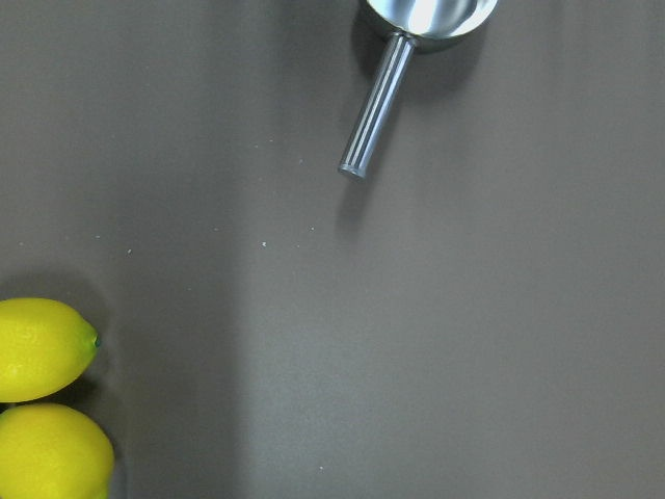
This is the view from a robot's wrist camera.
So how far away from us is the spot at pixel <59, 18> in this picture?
33.6 centimeters
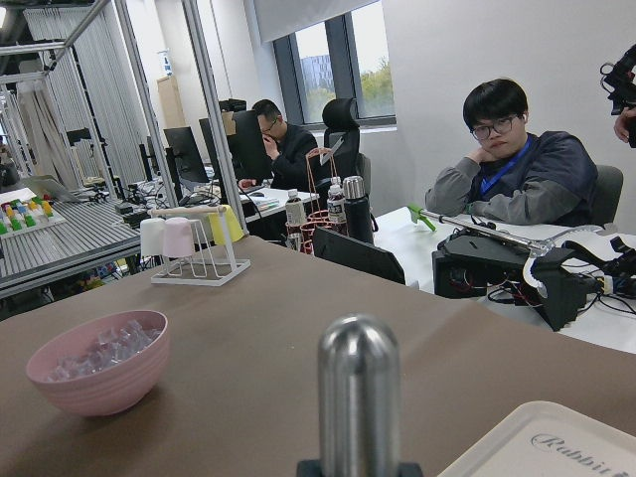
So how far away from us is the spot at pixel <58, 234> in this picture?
213.4 centimeters
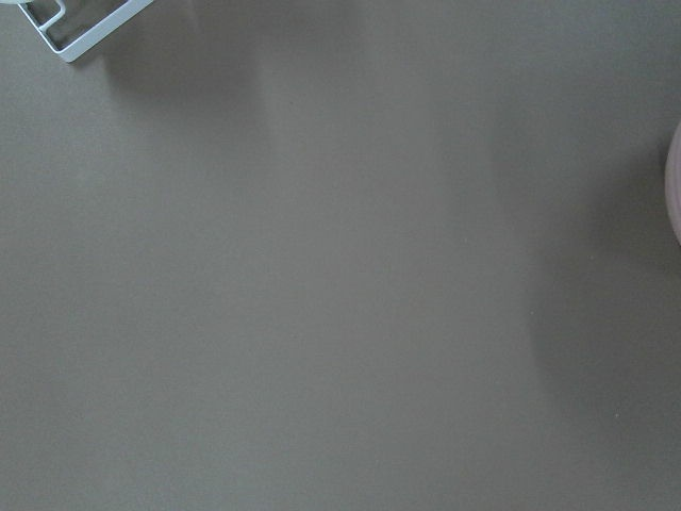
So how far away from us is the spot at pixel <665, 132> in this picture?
36.0 centimeters
